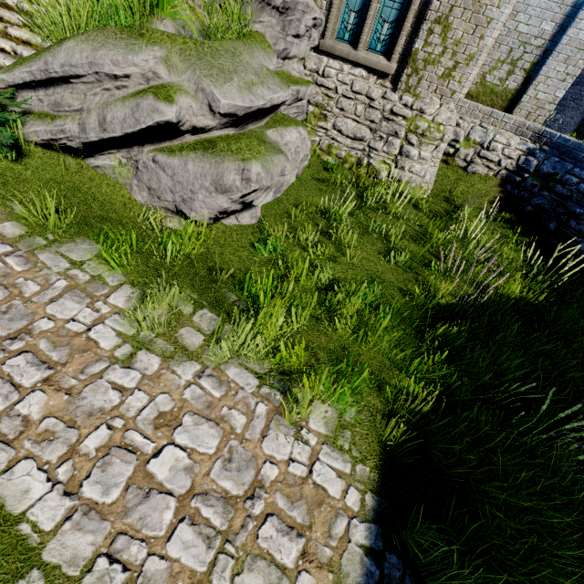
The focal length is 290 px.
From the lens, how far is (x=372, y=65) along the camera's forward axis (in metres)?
8.35

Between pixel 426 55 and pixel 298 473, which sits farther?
pixel 426 55

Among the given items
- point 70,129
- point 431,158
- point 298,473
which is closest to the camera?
point 298,473

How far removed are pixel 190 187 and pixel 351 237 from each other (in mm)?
3193

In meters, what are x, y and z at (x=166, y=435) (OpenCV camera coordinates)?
(-1.17, 1.34, 2.73)

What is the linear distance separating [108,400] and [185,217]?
326cm

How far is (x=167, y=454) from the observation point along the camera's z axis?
8.63 feet

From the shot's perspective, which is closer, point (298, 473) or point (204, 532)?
point (204, 532)

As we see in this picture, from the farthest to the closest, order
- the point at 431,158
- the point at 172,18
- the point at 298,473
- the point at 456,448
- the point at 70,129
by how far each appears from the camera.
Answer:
1. the point at 431,158
2. the point at 172,18
3. the point at 70,129
4. the point at 456,448
5. the point at 298,473

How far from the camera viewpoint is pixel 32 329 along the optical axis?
3010 millimetres

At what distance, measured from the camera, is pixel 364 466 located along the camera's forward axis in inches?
122

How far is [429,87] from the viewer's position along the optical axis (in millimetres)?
8062

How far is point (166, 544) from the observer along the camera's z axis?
223 centimetres

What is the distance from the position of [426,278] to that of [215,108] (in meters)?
5.01

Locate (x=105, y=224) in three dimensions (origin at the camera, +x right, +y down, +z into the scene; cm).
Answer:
(-290, -104, 454)

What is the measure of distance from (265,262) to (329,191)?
3904 millimetres

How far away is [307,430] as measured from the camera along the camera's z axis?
318cm

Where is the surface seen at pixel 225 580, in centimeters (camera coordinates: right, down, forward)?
(-50, 218, 220)

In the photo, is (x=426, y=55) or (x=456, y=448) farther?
(x=426, y=55)

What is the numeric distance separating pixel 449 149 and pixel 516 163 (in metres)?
1.93

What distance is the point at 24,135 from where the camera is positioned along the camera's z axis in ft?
15.5

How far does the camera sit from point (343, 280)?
4.93 m

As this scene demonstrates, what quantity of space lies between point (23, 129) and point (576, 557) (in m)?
9.08
